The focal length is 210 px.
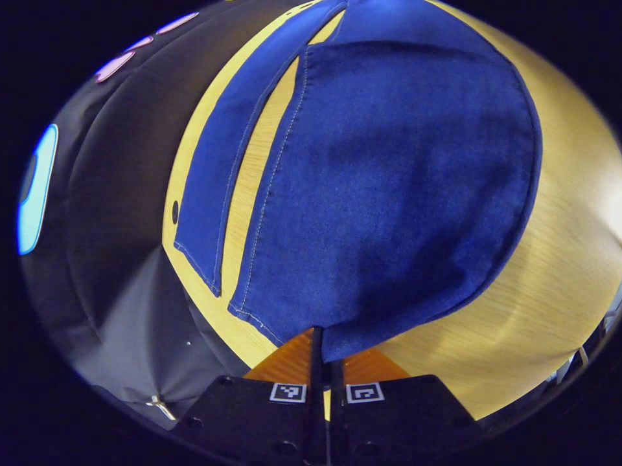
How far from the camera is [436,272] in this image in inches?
3.63

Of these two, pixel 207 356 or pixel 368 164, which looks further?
pixel 207 356

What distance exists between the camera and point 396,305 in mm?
105

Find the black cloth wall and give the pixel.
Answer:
[102,226]

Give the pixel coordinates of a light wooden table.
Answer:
(562, 272)

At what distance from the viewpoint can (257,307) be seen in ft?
0.62

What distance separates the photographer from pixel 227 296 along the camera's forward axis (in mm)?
234

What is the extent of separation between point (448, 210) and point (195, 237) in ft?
1.07

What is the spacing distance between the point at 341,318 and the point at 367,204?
0.09m

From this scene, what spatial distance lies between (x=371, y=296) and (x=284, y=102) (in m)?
0.22

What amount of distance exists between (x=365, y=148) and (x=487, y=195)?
79 millimetres

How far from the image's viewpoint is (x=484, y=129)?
0.219ft

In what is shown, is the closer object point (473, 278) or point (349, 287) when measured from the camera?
point (473, 278)

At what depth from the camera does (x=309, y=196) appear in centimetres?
14.6

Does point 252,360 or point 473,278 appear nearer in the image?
point 473,278

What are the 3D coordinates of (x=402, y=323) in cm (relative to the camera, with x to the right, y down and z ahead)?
(5.1, 5.8, 9.8)

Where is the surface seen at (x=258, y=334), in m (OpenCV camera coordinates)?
(-0.060, 0.126, 0.197)

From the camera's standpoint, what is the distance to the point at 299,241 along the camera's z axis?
15.2 centimetres

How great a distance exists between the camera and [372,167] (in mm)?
115
